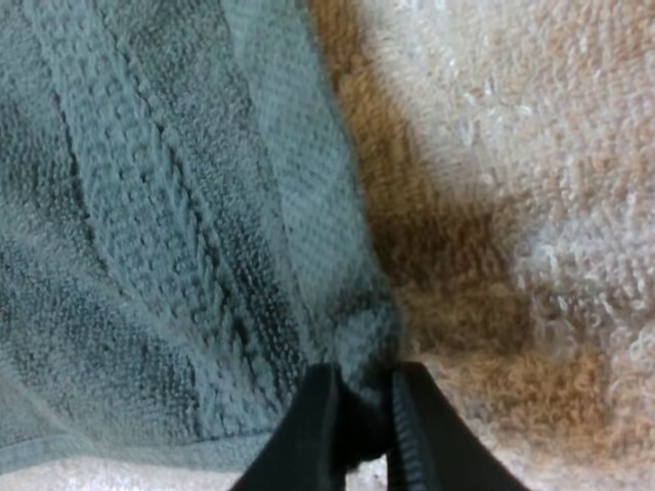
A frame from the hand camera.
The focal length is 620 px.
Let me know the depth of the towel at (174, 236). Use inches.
Roughly 5.7in.
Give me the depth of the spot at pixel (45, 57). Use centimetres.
15.5cm.
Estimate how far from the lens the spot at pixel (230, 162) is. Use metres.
Depth: 0.135m.
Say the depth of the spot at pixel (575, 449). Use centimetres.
It's about 13.5cm away.
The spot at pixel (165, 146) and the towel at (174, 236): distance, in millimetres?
It comes to 21mm.
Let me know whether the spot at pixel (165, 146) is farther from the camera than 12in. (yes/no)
No.
